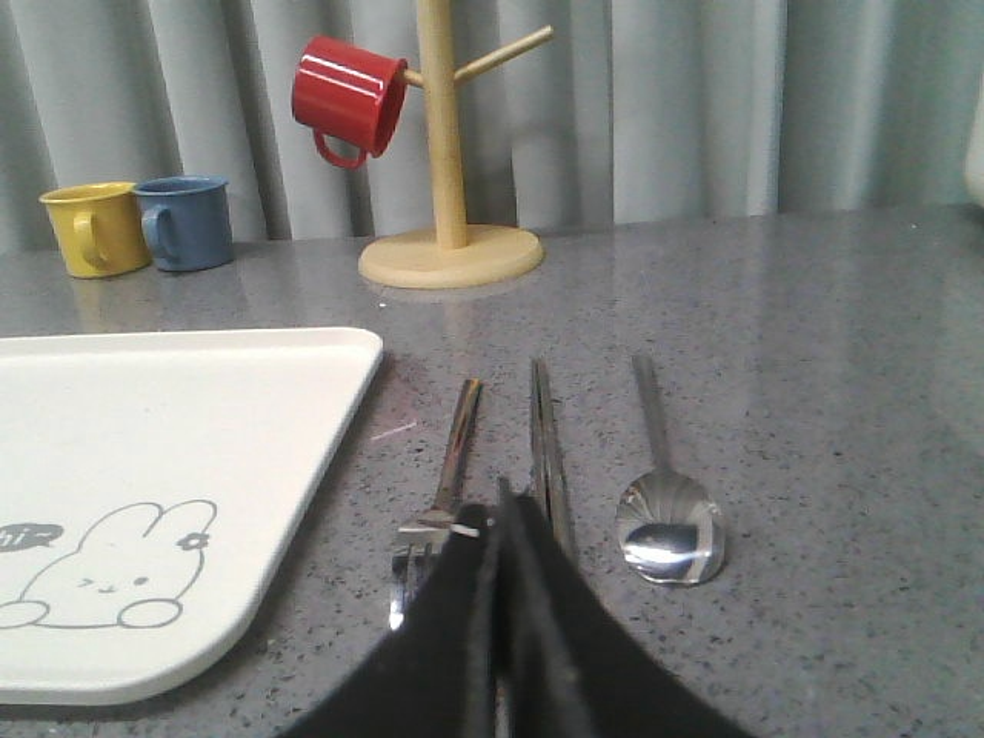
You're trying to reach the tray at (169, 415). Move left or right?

It's left for the tray at (169, 415).

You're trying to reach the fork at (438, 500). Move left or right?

It's left for the fork at (438, 500).

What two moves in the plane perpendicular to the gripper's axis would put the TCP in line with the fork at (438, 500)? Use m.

The alignment correction needed for the fork at (438, 500) in the gripper frame is 0.023 m left and 0.090 m down.

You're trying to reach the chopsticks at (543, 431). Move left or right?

It's right for the chopsticks at (543, 431).

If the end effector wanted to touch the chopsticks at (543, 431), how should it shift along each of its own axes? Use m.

Move 0.021 m right, 0.085 m down and 0.213 m forward.

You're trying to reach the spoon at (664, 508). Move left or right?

It's right for the spoon at (664, 508).

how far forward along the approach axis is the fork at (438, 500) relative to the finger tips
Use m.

Looks like 0.162 m.

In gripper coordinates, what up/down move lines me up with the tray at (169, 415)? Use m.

The TCP, moving up or down in gripper coordinates to center on the tray at (169, 415), needs to go 0.094 m down.

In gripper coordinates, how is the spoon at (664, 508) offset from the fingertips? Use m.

The fingertips will meet the spoon at (664, 508) after a gripper-frame move of 0.062 m right, 0.082 m down and 0.146 m forward.

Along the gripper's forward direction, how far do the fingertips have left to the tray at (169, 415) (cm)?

Close to 24.7 cm.

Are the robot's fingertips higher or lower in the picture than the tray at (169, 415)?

In the picture, the robot's fingertips appear lower than the tray at (169, 415).

